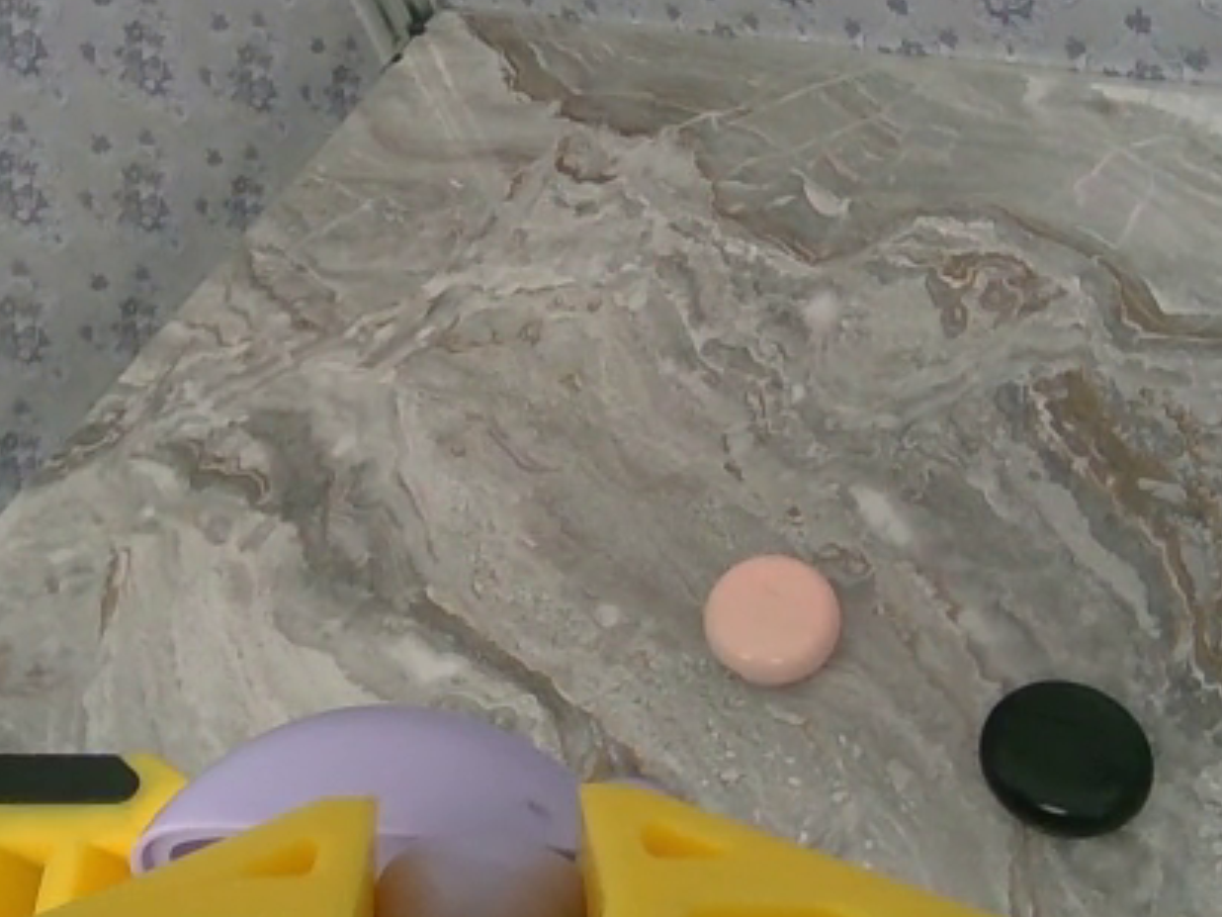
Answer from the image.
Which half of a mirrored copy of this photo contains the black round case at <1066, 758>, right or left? left
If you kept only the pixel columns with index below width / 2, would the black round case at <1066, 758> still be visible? no
